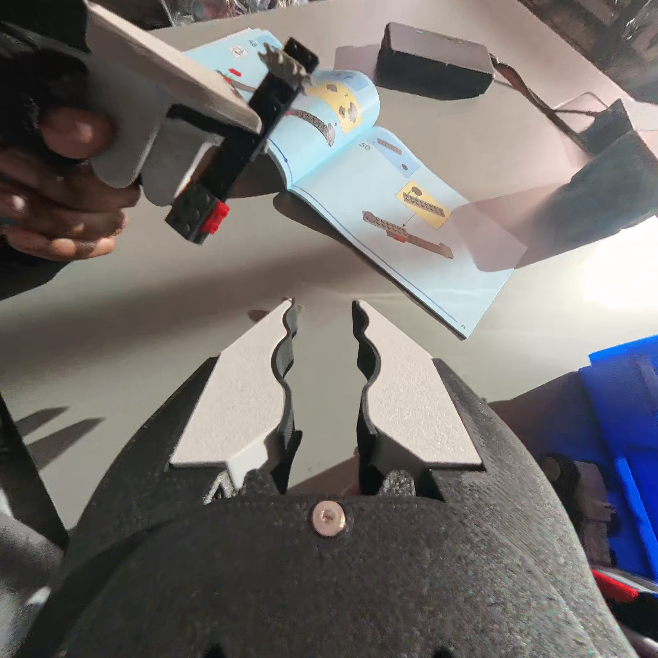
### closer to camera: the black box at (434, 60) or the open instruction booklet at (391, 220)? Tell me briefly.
It looks like the open instruction booklet is nearer.

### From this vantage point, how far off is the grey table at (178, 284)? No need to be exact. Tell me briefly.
20 centimetres.

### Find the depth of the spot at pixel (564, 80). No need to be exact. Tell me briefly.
Maybe 38 centimetres.

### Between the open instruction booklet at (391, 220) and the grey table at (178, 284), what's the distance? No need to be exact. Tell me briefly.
About 18 centimetres, straight-line.

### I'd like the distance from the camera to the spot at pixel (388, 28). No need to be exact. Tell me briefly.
Somewhere near 31 centimetres.

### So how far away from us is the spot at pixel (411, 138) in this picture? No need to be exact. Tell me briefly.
Somewhere near 29 centimetres.

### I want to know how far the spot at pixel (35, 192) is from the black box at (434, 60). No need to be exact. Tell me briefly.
38 centimetres

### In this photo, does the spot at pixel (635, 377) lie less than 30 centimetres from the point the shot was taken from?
yep

